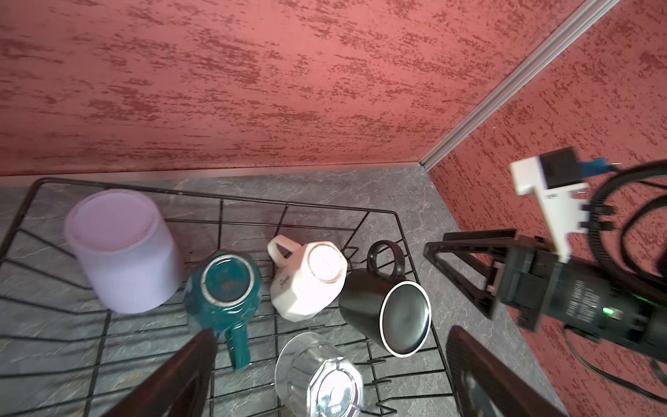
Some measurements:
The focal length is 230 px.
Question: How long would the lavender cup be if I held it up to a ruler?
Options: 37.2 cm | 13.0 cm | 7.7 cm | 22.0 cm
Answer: 13.0 cm

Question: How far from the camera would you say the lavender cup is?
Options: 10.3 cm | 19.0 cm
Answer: 19.0 cm

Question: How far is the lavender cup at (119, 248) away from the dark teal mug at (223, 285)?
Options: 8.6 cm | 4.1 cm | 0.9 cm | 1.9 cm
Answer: 8.6 cm

